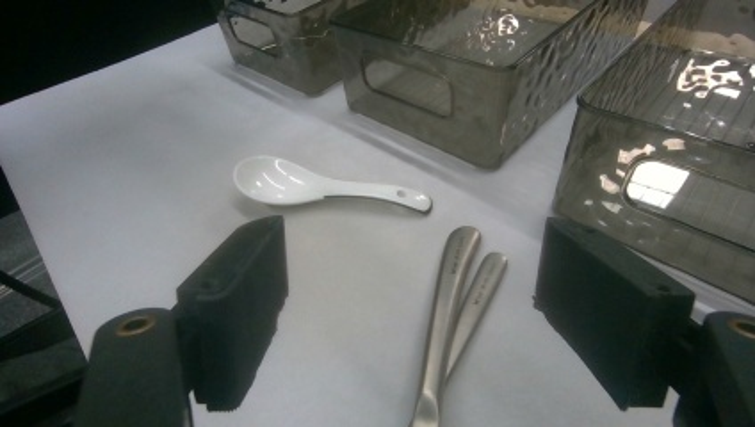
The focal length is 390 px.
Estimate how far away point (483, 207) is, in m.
0.248
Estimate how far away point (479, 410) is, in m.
0.167
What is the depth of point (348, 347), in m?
0.193
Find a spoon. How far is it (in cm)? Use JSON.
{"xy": [273, 182], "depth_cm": 27.4}
